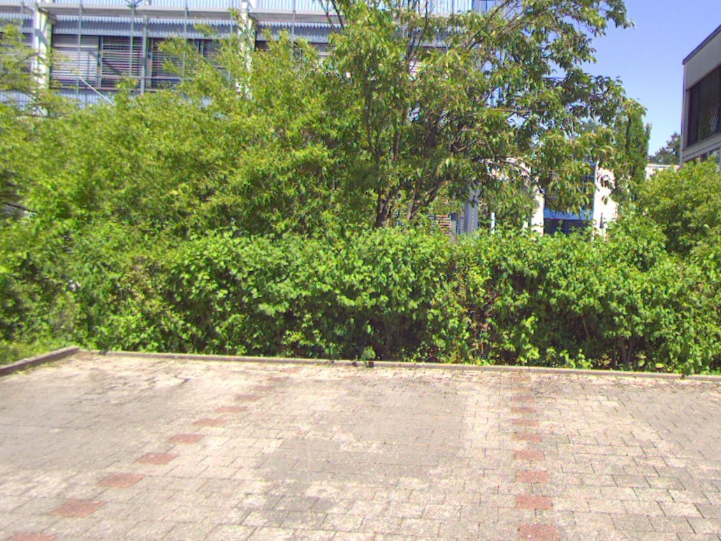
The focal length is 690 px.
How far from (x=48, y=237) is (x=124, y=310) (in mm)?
2954

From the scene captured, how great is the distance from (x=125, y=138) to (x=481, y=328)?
5.63 m

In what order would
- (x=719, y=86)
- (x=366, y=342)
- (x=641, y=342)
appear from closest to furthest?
(x=641, y=342)
(x=366, y=342)
(x=719, y=86)

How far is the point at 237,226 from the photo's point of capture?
8.43 metres

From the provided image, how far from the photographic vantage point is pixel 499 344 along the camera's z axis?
751 cm

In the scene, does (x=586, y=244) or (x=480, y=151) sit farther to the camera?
(x=480, y=151)

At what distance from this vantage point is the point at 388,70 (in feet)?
26.5

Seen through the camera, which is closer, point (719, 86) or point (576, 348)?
point (576, 348)

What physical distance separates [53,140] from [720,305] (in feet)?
29.2

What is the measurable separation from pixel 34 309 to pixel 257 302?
275cm

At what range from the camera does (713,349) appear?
24.1 ft

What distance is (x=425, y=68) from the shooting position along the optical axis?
808 centimetres

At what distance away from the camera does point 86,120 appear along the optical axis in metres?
10.4

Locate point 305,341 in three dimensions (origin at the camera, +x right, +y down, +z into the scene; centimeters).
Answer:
(-60, 77, 804)

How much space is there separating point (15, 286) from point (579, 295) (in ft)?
21.6

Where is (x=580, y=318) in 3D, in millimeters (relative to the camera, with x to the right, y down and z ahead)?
(2431, 512, 7386)

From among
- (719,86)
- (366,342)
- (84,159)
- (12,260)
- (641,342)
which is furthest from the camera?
(719,86)

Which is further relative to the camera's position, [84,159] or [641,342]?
[84,159]

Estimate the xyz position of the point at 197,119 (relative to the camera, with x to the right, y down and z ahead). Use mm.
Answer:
(-1966, -1790, 8704)

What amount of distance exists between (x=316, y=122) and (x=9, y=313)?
4237mm

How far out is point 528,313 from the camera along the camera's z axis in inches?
301

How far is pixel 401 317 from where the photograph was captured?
789 cm

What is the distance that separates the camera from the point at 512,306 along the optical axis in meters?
7.68
